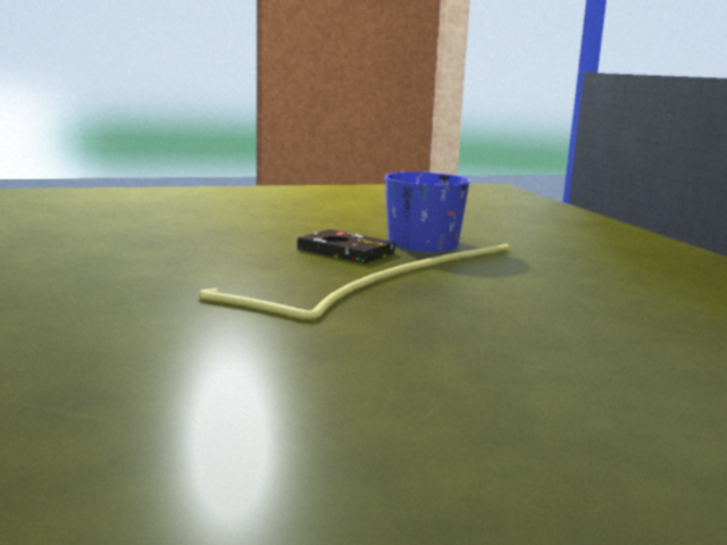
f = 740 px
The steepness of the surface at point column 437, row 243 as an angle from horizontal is 83°.
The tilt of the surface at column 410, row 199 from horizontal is 85°.
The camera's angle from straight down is 74°.
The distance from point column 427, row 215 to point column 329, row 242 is 0.099 meters.
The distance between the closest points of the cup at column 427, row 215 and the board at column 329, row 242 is 0.022 meters.
